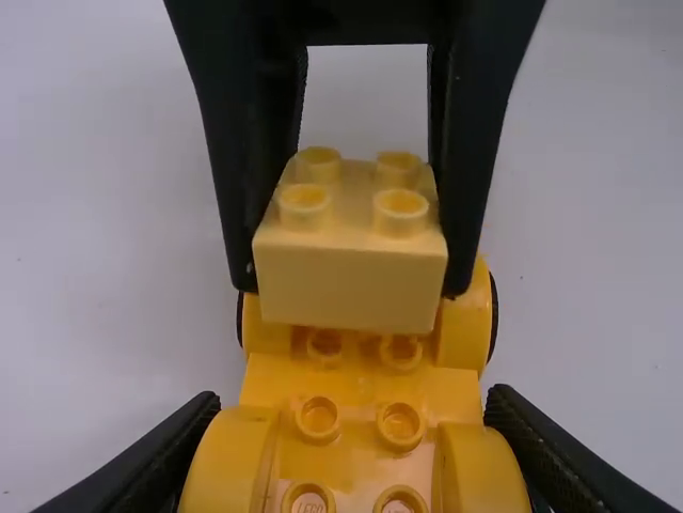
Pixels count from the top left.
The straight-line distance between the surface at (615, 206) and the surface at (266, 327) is 14.2 cm.
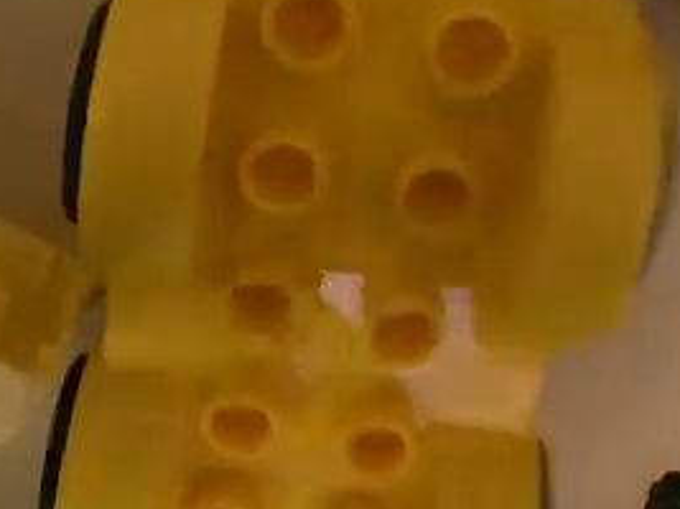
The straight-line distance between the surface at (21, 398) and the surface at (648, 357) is 8.5 cm.
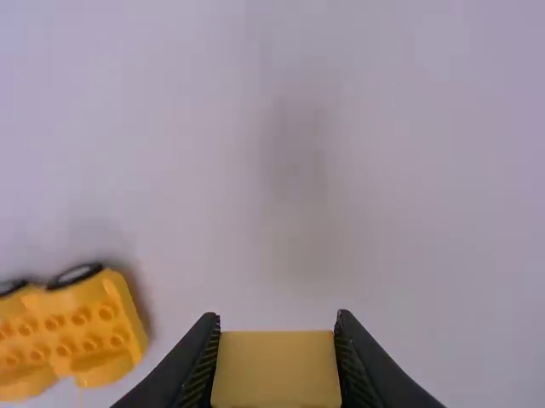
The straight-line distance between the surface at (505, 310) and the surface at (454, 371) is 4.4 cm.
